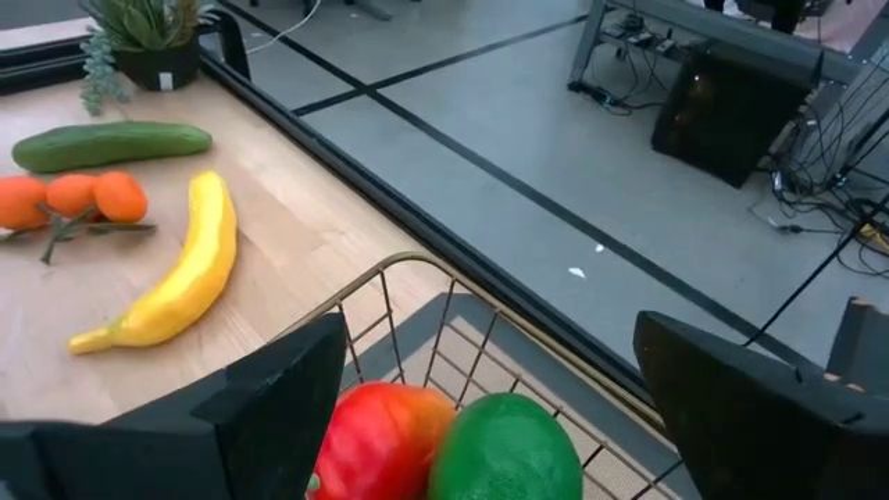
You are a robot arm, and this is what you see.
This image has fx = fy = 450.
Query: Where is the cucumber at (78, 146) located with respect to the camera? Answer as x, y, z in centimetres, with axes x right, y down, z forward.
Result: (-34.8, -10.0, 41.8)
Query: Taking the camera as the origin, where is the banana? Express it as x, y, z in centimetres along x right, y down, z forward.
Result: (-18.8, 3.3, 31.6)
